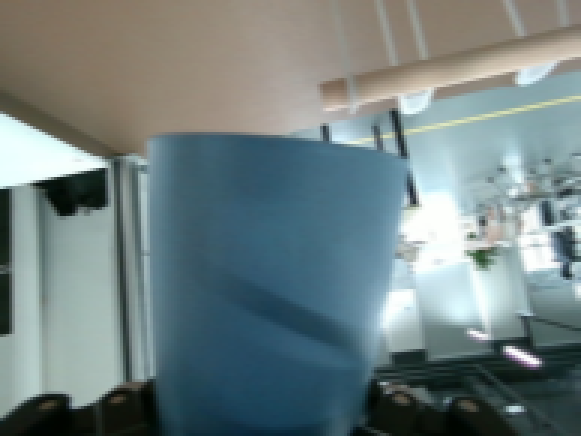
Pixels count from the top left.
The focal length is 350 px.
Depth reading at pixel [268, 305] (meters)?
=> About 0.083 meters from the camera.
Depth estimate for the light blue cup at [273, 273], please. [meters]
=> I'd estimate 0.082 meters.
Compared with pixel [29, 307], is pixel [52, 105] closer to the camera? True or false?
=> True.
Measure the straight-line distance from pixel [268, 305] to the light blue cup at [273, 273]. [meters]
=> approx 0.008 meters
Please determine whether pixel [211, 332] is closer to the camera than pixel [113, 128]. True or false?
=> True.
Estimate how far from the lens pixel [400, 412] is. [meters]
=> Maybe 0.101 meters.
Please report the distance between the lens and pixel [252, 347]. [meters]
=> Maybe 0.085 meters.
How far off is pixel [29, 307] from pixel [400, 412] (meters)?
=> 2.299 meters or so.
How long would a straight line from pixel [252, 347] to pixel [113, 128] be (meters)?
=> It's about 0.508 meters.
